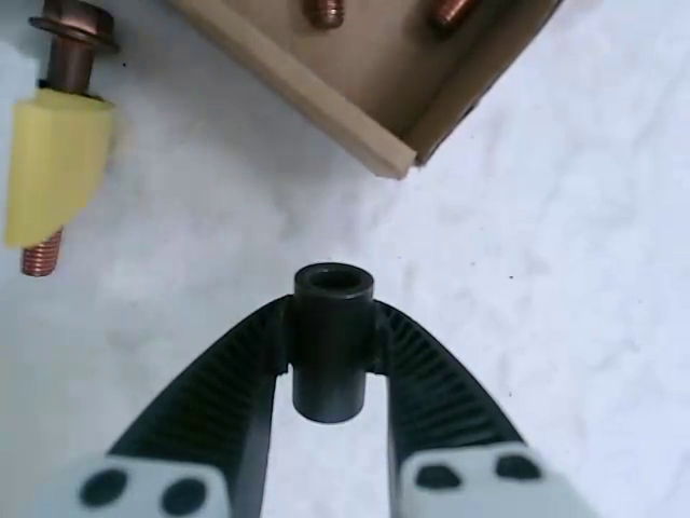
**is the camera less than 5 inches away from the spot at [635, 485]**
No.

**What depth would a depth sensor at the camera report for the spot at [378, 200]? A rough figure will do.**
Around 6 inches.

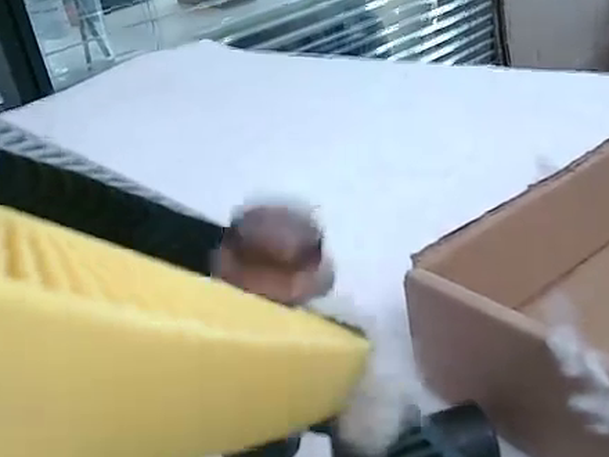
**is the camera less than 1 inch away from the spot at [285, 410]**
No.

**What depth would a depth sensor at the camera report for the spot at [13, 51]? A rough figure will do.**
Around 25 inches.

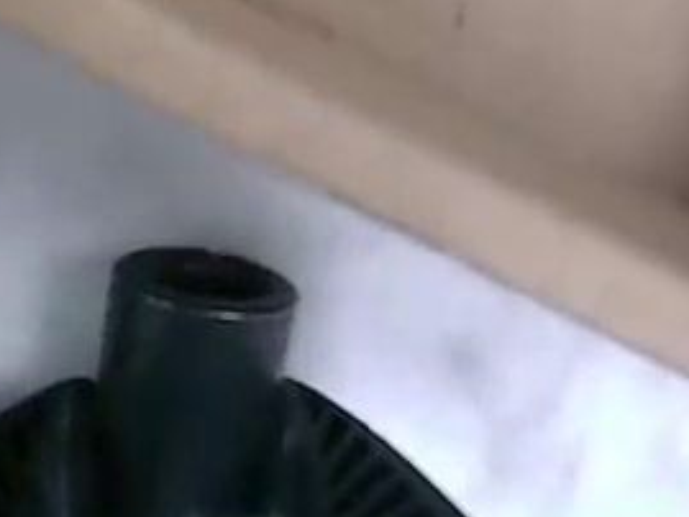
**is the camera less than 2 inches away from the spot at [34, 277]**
No.

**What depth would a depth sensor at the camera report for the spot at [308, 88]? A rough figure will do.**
Around 3 inches.

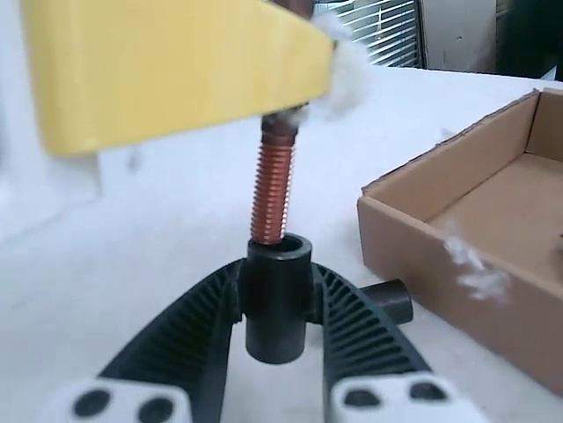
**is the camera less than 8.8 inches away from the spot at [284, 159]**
Yes.

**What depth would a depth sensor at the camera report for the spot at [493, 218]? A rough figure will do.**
Around 9 inches.

